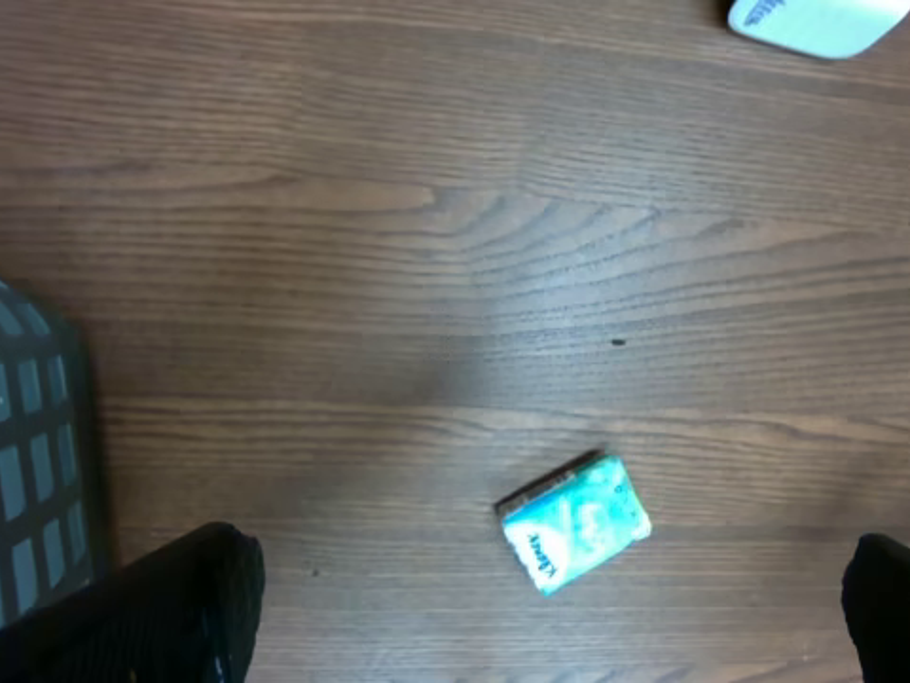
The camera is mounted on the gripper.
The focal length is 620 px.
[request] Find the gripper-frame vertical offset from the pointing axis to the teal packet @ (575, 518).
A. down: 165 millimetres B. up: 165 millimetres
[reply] A.
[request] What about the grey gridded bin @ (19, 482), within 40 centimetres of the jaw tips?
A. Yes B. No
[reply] A.
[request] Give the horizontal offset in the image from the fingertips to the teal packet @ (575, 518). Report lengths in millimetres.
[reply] right: 15 millimetres
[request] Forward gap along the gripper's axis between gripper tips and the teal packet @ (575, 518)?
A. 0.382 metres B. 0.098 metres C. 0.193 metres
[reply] C.
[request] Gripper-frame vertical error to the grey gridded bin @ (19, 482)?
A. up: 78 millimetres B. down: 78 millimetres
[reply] B.
